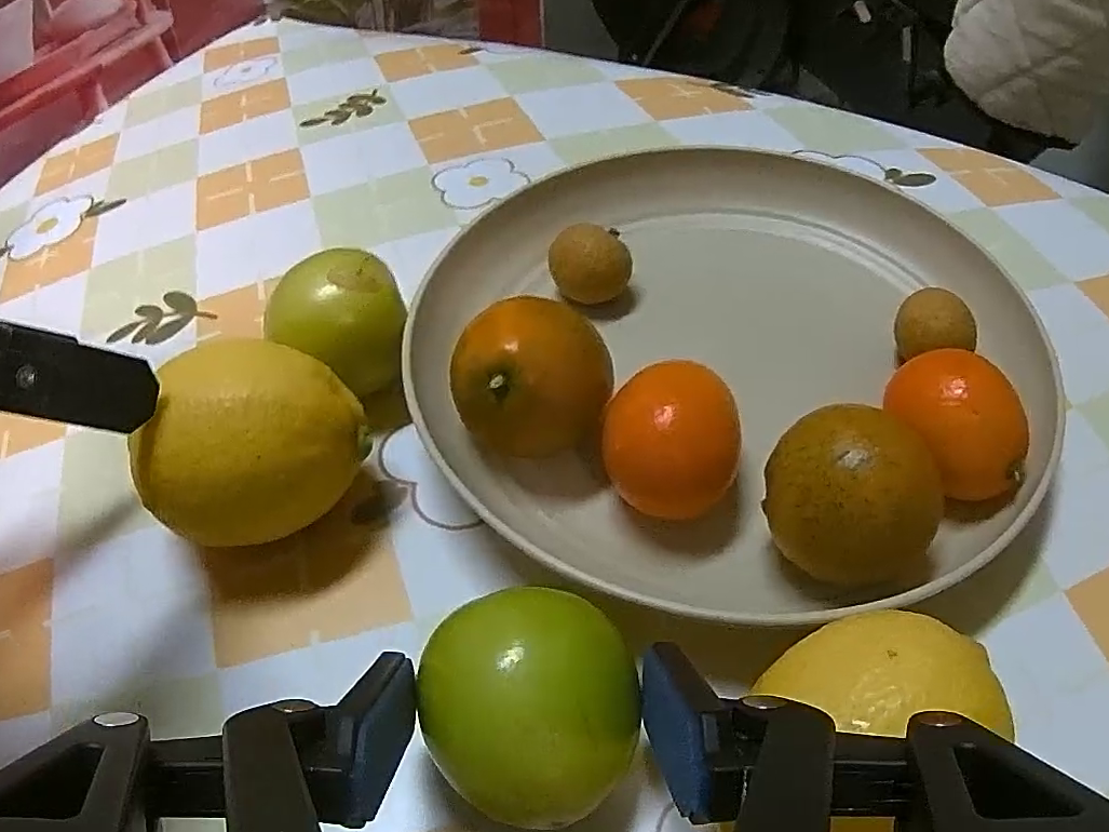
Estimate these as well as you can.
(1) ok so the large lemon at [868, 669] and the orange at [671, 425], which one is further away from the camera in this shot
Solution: The orange.
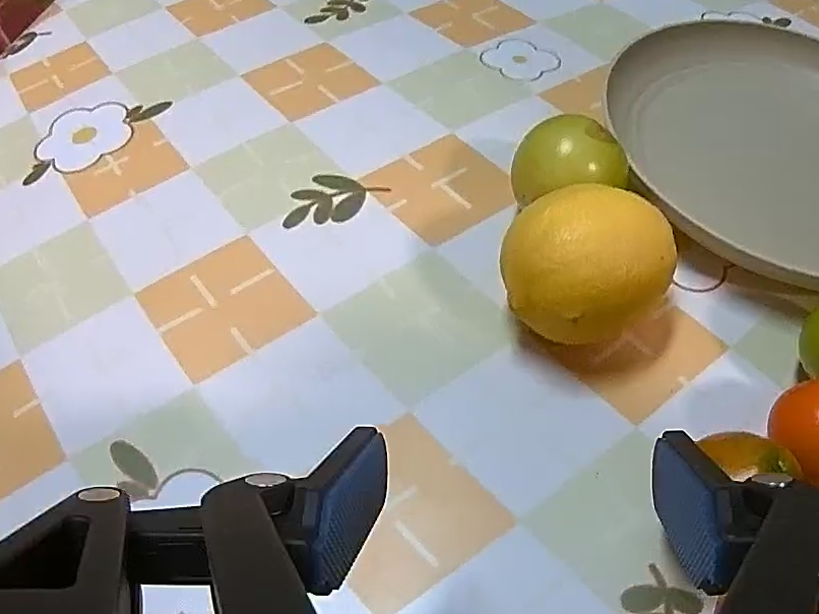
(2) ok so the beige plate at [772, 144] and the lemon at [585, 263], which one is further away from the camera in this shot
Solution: The beige plate.
